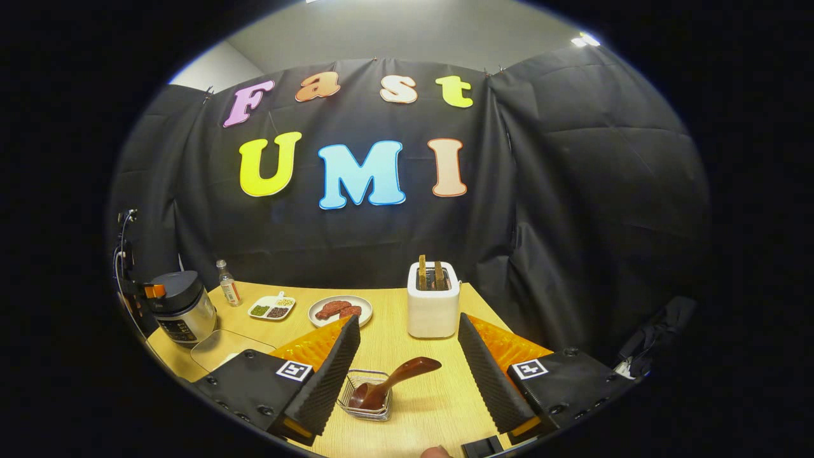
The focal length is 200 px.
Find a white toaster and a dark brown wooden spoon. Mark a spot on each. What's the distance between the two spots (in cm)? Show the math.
White toaster: pixel (432, 308), depth ≈ 43.6 cm
Dark brown wooden spoon: pixel (391, 380), depth ≈ 19.8 cm
Offset in the image plane ≈ 8.0 cm
Depth offset = 43.6 - 19.8 = 23.8 cm
Straight-line distance = √(offset in the image plane² + depth offset²) = √(8.0² + 23.8²) = 25.1 cm
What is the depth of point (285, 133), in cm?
71.7
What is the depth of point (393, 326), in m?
0.529
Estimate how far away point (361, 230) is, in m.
0.885
